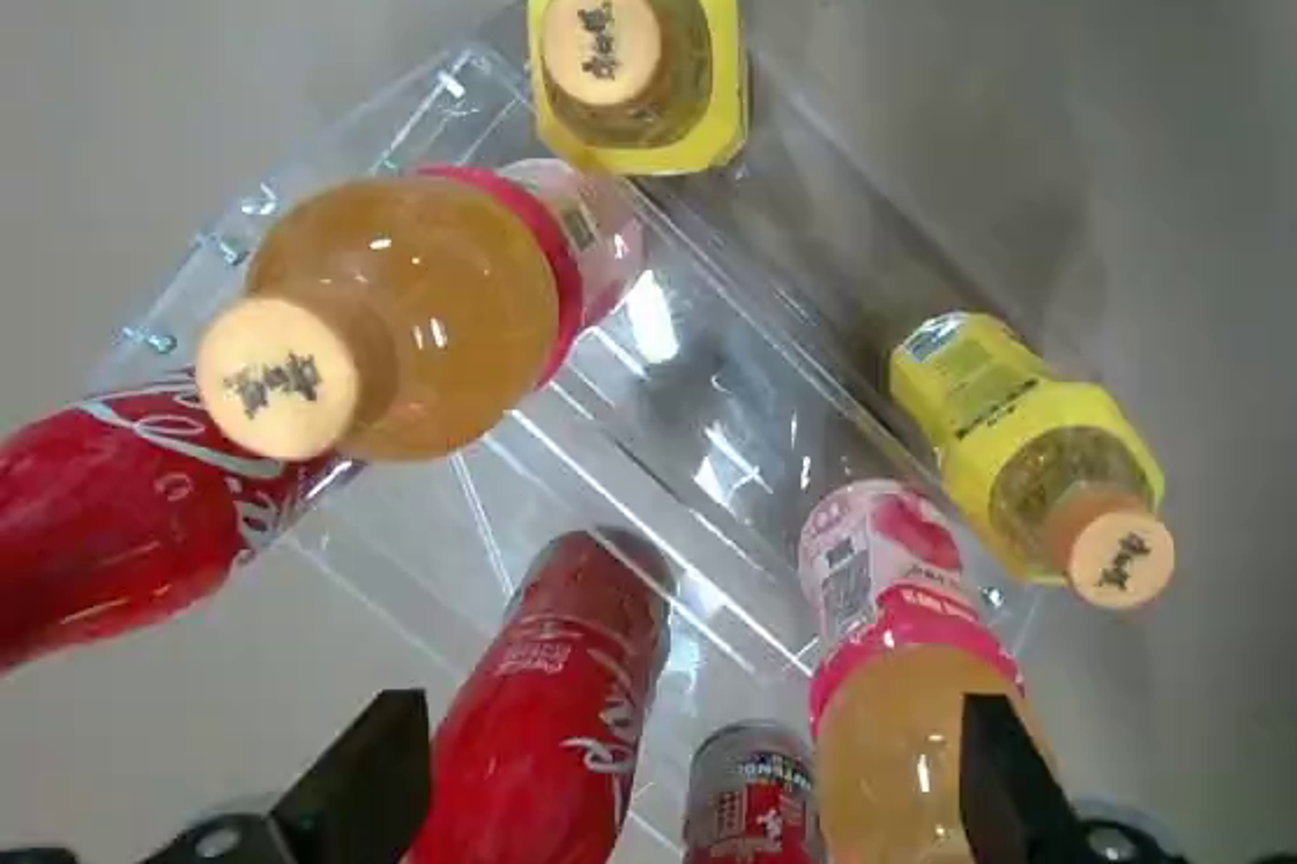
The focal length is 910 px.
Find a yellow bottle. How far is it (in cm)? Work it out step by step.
Position in the image: (1053, 476)
Edge pixels: (967, 515), (1113, 403)
Size in pixels = √((1113 − 967)² + (515 − 403)²) = 184 px
Actual size ≈ 5.7 cm
Distance from the camera = focal length × actual size ÷ size in pixels = 910 × 5.7 ÷ 184 = 28.2 cm
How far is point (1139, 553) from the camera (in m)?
0.239
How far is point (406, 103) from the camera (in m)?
0.376
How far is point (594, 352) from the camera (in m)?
0.450
